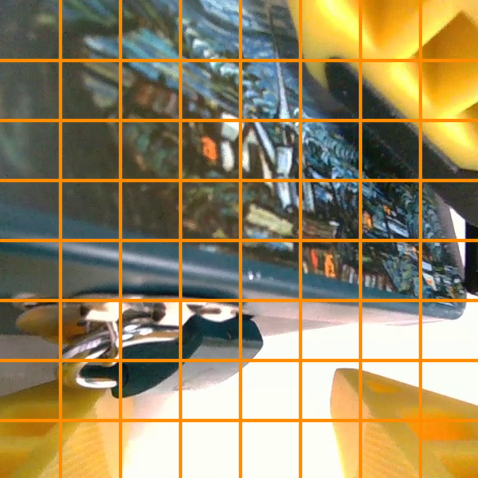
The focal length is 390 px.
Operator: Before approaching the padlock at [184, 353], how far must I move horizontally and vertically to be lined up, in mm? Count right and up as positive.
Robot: (-8, +29)
